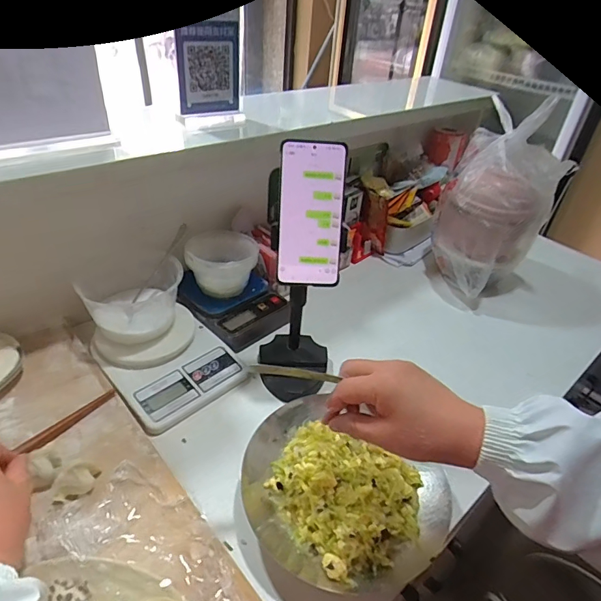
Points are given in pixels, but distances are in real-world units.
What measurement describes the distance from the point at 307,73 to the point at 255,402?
241.3 centimetres

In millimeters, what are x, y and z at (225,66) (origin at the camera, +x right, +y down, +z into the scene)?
(-112, -351, 641)

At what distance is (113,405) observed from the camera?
544 mm

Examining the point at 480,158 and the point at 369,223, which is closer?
the point at 480,158

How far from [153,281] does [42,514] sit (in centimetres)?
33.1

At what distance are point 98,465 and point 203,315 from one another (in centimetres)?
27.5

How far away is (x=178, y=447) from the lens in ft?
1.76

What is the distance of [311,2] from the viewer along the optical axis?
224.1cm

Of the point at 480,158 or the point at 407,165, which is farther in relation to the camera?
the point at 407,165

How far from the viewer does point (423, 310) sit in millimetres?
896

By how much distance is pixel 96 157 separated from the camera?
1.880 feet

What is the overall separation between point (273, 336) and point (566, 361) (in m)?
0.56

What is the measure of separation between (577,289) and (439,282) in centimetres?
25.2

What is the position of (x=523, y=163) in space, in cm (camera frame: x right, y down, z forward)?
(39.6, -24.3, 76.0)

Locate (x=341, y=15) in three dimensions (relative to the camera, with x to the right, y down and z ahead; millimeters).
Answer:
(202, -1389, 2090)

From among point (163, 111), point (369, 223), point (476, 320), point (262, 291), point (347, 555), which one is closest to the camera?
point (347, 555)

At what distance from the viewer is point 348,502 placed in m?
0.44

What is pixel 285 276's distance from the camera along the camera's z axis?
0.50 m

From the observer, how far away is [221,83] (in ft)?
2.14

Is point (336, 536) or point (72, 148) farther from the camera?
point (72, 148)

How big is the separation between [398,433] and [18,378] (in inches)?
20.13

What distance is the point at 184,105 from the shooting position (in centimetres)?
63.7

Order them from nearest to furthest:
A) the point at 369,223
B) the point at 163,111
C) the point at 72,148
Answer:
the point at 72,148 → the point at 163,111 → the point at 369,223
